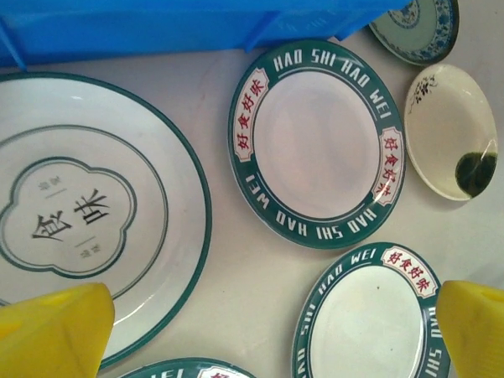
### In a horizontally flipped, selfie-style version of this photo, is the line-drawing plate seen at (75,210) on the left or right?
Right.

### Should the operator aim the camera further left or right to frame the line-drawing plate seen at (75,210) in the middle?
Left.

